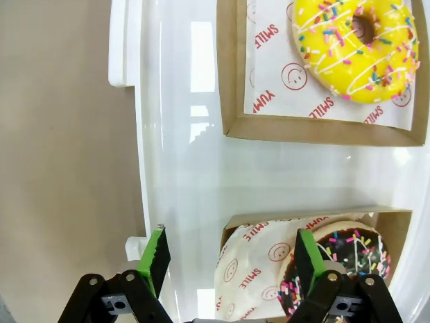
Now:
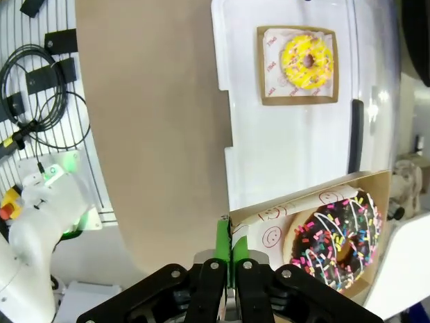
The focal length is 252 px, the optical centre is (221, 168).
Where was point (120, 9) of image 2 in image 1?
out of view
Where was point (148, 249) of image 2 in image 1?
out of view
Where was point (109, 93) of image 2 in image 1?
out of view
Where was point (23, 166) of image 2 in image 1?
out of view
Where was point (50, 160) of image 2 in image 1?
out of view
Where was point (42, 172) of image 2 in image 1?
out of view
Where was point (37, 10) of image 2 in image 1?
out of view
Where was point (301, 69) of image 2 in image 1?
[348, 42]
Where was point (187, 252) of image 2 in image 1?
out of view
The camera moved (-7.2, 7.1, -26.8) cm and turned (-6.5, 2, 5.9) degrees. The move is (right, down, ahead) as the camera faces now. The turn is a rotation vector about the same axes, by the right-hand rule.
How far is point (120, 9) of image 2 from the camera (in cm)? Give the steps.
In image 1: out of view, so can't triangulate
Depth ≈ 34.5 cm
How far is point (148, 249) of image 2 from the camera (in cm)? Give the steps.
In image 1: out of view, so can't triangulate
Depth ≈ 52.7 cm
